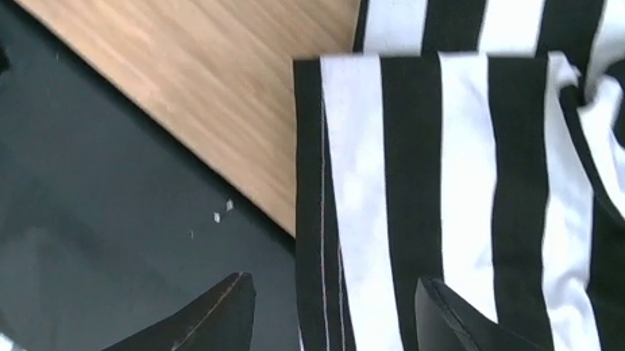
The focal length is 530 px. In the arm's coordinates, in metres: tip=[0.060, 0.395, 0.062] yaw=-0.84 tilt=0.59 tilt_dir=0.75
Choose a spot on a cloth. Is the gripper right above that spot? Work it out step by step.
Cloth: pixel (537, 137)
Going straight down, the gripper lands at: (334, 246)
Gap right in the image ≈ 0.069 m
Gap up in the image ≈ 0.039 m
Image right, in the arm's axes = (cos(yaw), sin(yaw)) = (cos(-0.84), sin(-0.84)) = (0.667, -0.745)
Image up, in the arm's axes = (-sin(yaw), cos(yaw)) = (0.745, 0.667)
Move = gap right × image right + gap up × image up = 0.069 × (0.667, -0.745) + 0.039 × (0.745, 0.667) = (0.075, -0.025) m
Goal = tip + move = (0.060, 0.395) + (0.075, -0.025) = (0.135, 0.370) m
Length of the move = √(0.075² + (-0.025)²) = 0.079 m
Lined up (within 0.02 m)? 0.079 ≥ 0.02, so no
